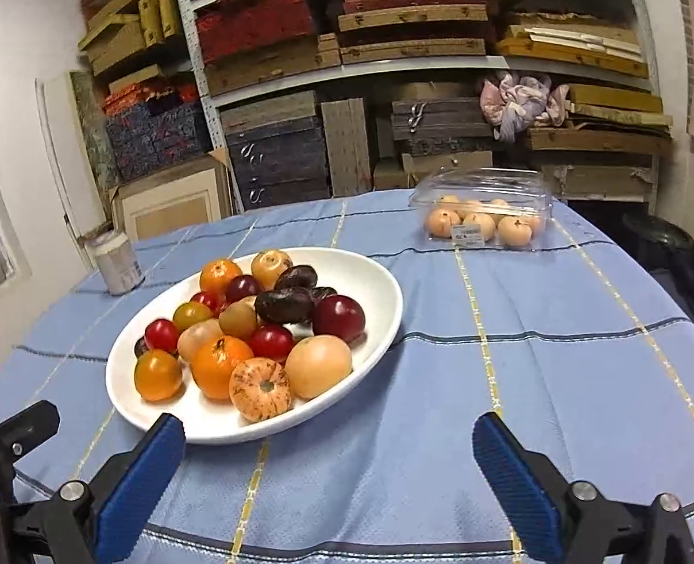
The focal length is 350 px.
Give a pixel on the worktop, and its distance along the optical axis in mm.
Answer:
(535, 343), 246 mm

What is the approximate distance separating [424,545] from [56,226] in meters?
1.672

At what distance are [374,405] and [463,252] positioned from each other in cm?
23.9

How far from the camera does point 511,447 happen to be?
82 mm

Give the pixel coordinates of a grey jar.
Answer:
[115,262]

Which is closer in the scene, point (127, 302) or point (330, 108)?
point (127, 302)

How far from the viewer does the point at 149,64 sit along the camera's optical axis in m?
1.323

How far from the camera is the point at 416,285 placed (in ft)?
1.135

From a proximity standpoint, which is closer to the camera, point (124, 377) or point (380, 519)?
point (380, 519)

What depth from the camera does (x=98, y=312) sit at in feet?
1.383

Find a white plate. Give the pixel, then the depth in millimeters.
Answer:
(374, 279), 300 millimeters

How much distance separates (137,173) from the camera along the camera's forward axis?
4.758 ft

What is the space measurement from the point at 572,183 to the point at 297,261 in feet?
4.005

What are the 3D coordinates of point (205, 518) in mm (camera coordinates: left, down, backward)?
(81, 135, -157)

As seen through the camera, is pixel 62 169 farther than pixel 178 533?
Yes

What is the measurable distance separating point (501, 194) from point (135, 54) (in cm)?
168.4

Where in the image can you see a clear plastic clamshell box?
(486, 211)

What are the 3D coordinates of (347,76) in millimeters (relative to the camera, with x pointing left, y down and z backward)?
(-13, -765, -1152)

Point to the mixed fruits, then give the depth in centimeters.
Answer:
(247,337), 26.4 centimeters

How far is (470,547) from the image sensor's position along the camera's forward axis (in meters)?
0.127

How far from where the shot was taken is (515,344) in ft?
0.815

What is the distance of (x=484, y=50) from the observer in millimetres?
1014
